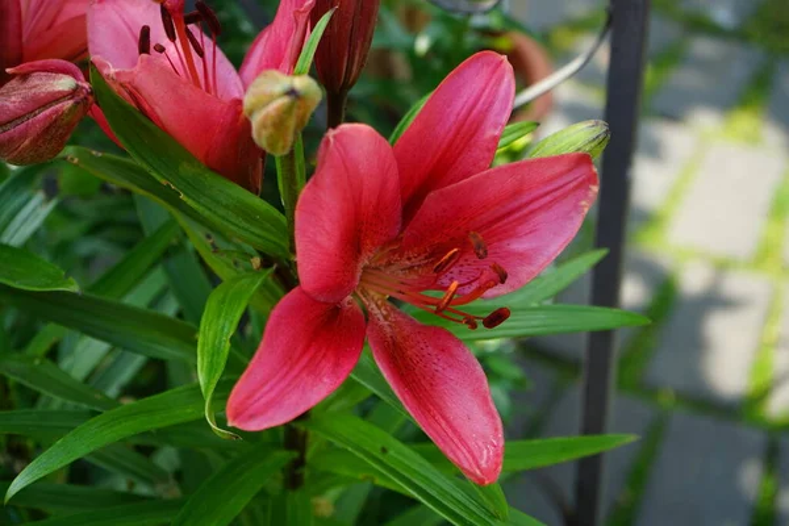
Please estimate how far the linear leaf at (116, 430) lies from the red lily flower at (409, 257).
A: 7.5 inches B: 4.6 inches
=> B
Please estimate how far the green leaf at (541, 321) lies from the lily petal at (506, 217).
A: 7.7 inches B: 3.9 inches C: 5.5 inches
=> B
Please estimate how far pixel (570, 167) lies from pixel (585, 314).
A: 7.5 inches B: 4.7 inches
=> B
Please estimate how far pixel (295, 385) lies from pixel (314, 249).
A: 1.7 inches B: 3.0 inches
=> A
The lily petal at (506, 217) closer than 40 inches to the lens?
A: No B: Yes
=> B
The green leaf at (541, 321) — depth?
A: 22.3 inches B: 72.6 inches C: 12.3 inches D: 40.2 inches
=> A
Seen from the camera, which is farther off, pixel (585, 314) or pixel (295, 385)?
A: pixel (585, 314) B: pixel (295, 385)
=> A
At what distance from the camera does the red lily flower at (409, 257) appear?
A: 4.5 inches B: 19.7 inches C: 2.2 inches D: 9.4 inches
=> B
